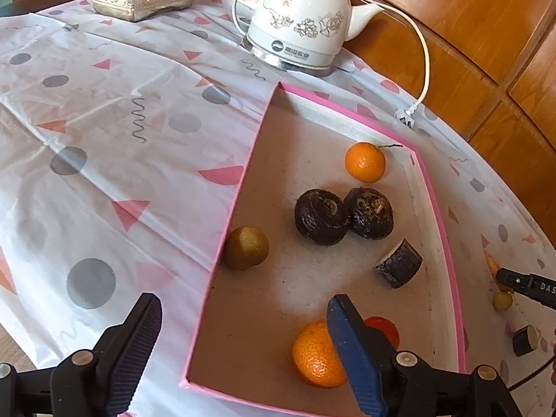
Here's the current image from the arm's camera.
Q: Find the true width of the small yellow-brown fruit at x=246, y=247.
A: about 2.6 cm
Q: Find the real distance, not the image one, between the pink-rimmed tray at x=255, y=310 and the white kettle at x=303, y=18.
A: about 37.3 cm
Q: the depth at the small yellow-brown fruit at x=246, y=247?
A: about 16.7 cm
